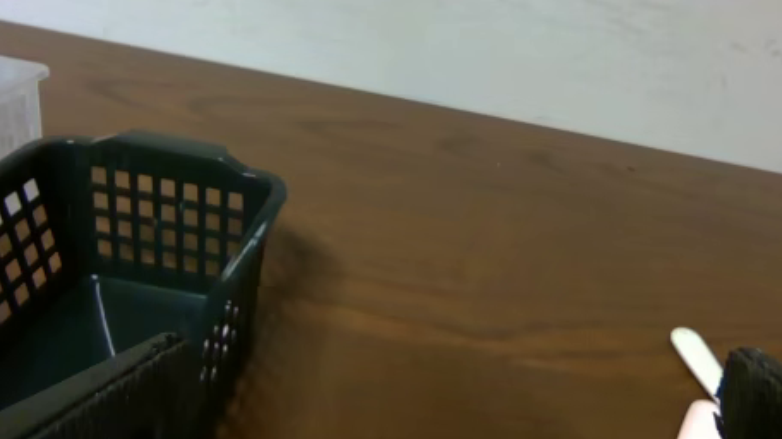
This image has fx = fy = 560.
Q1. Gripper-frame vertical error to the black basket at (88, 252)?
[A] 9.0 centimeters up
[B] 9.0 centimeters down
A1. B

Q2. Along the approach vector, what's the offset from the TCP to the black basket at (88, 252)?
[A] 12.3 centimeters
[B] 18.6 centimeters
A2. B

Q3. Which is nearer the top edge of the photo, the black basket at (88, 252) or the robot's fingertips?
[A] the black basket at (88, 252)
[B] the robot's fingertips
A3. A

